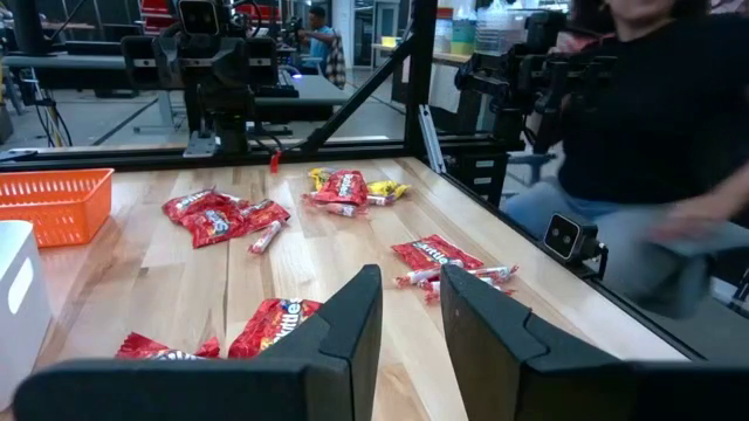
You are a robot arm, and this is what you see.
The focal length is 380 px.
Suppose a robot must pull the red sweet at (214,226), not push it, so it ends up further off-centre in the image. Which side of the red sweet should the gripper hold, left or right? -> Left
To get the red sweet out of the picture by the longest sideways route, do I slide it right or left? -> Right
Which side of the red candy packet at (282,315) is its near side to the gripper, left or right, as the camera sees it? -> Right
